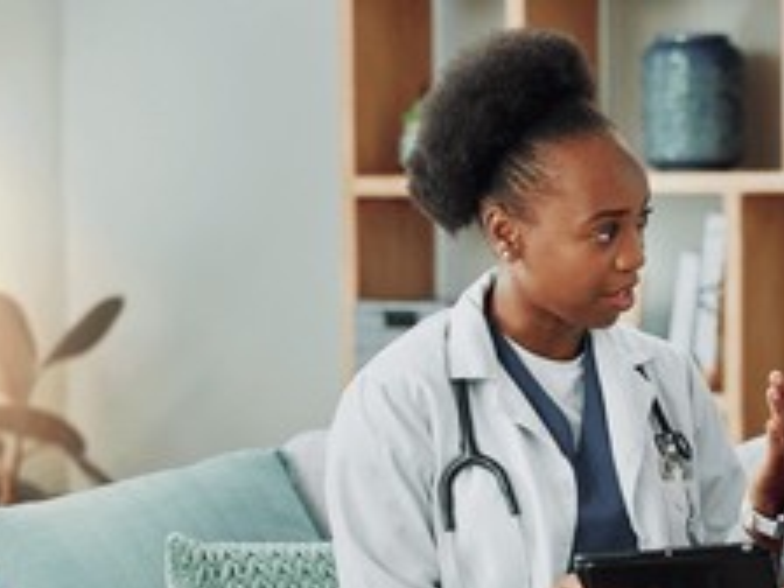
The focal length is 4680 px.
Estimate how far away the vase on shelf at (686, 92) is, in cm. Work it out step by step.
Endpoints: (692, 33), (692, 169)
Actual size ~ 23.0 cm
Apparent size = 169 - 33 = 136 px
Distance from the camera = focal length * actual size / apparent size = 4680 * 23.0 / 136 = 791.5 cm
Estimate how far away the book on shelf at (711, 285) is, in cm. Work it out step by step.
Endpoints: (716, 211), (705, 375)
Actual size ~ 28.2 cm
Apparent size = sqrt((716 - 705)**2 + (375 - 211)**2) = 164 px
Distance from the camera = focal length * actual size / apparent size = 4680 * 28.2 / 164 = 804.7 cm
